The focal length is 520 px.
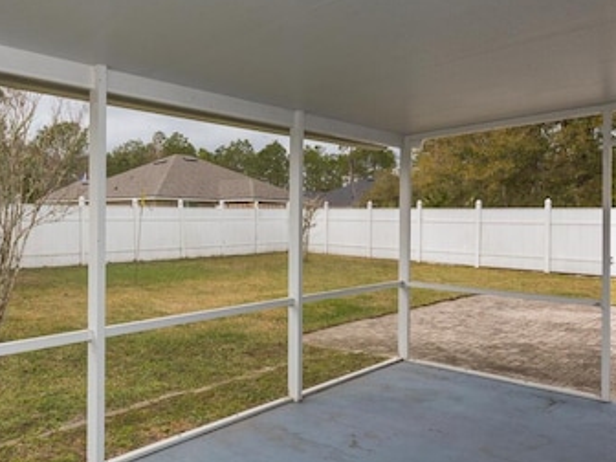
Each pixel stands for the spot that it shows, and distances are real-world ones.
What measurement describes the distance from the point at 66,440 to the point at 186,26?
115 inches

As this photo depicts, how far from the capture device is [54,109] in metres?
4.59

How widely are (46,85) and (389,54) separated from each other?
1.93 meters

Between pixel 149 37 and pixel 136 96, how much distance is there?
0.73 m

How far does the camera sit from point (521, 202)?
810 centimetres

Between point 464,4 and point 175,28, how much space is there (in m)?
1.24

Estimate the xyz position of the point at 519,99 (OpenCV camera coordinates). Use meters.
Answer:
(1.55, -1.00, 4.25)

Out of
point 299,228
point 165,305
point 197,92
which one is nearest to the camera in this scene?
point 197,92

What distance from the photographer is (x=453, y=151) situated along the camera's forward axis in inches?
296

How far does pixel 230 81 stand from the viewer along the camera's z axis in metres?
3.31

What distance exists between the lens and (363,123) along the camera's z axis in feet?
16.5

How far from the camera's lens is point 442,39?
8.85 feet

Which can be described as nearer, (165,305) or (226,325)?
(165,305)

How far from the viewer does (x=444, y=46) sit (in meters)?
2.83

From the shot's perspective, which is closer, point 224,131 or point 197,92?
point 197,92

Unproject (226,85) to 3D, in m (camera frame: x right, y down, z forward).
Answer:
(-0.56, -0.98, 3.40)

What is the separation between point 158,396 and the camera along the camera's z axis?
439 cm

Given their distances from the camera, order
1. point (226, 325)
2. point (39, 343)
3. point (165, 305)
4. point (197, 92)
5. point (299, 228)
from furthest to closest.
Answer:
point (226, 325)
point (165, 305)
point (299, 228)
point (197, 92)
point (39, 343)

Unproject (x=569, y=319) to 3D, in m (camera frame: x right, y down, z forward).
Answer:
(3.62, 1.27, 8.22)

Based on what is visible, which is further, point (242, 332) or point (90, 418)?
point (242, 332)

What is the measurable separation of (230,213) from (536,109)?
3546mm

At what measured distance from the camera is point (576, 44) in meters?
2.94

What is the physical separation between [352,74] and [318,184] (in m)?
2.43
